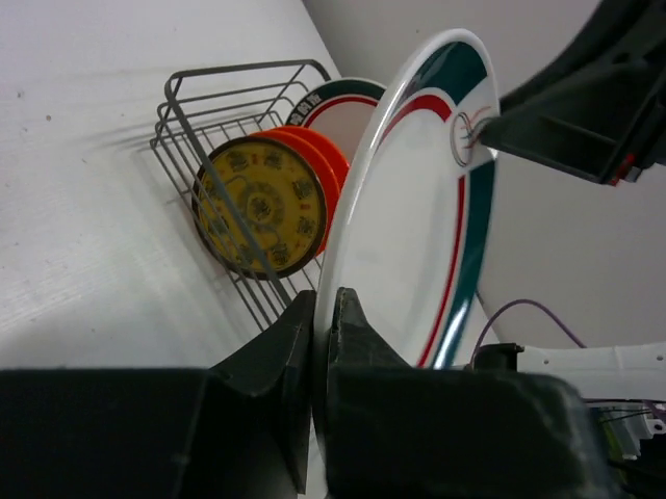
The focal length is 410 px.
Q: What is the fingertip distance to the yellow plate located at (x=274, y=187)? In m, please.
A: 0.286
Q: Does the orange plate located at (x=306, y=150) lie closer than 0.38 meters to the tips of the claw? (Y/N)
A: Y
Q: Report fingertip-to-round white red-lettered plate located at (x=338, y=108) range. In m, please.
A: 0.394
